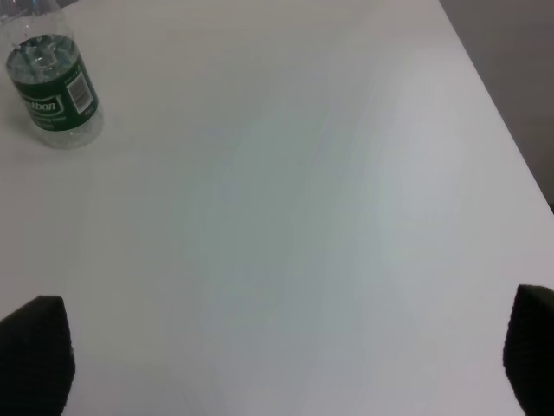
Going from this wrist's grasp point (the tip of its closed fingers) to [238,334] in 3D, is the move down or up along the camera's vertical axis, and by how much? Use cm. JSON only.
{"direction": "down", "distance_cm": 5.3}

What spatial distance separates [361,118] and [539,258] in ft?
0.623

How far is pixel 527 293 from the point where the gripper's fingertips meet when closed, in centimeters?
5.2

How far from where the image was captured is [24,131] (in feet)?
1.549

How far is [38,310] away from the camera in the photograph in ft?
0.350

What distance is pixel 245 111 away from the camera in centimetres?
48.6

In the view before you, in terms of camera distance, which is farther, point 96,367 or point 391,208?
point 391,208

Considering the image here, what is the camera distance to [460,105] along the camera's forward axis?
1.597ft

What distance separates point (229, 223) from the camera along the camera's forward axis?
0.410 meters

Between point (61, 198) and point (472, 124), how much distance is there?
14.17 inches

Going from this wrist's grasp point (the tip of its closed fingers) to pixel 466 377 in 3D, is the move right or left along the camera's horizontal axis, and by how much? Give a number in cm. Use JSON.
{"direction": "right", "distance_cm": 11.8}

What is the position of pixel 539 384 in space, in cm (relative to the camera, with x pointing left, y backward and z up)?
(-5.5, -10.9, -3.6)

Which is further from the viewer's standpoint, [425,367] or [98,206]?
[98,206]

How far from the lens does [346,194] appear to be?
0.427 m

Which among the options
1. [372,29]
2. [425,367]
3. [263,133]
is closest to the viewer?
[425,367]

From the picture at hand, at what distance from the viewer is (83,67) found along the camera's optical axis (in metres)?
0.428

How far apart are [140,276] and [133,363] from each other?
65 mm

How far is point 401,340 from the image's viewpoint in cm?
35.2

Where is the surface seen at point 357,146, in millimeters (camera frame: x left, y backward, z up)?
(-72, -458, 57)

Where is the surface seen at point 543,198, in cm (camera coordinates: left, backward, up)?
(-21.5, -42.3, 1.1)

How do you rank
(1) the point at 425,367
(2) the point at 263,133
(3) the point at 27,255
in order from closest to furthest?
1. (1) the point at 425,367
2. (3) the point at 27,255
3. (2) the point at 263,133

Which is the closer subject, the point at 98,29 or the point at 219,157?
the point at 219,157

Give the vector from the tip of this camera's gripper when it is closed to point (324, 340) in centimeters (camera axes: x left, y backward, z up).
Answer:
(-2.9, -23.2, -5.6)

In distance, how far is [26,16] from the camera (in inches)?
15.04

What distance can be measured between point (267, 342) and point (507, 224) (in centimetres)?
20.9

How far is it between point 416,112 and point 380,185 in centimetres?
9.7

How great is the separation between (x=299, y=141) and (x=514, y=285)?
207mm
